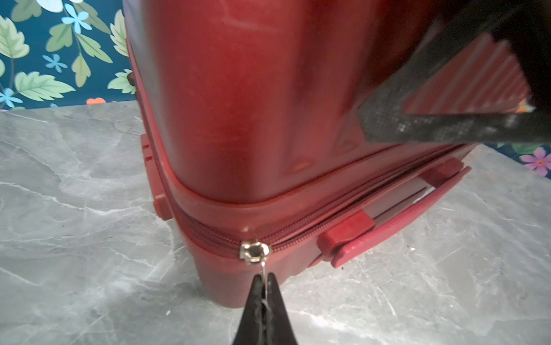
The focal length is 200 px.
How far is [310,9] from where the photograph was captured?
4.7cm

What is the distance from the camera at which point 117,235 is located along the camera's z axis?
0.686ft

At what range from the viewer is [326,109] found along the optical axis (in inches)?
2.65

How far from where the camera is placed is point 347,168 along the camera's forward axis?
0.320ft

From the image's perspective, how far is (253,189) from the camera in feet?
0.25

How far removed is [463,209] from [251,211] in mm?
413

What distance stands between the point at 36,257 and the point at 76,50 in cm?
35.0

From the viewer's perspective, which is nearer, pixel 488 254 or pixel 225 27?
pixel 225 27

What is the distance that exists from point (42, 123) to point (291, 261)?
0.46 meters

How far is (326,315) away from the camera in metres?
0.19

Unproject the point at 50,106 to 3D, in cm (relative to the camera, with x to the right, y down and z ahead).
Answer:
(-43.7, -12.1, 35.9)

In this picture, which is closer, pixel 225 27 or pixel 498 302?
pixel 225 27

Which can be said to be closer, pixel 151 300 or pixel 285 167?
pixel 285 167

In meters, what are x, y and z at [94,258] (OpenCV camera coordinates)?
(-0.184, 0.081, 0.190)

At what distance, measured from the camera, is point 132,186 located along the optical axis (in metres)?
0.26

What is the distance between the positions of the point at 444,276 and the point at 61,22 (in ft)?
2.20

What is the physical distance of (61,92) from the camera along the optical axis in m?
0.36
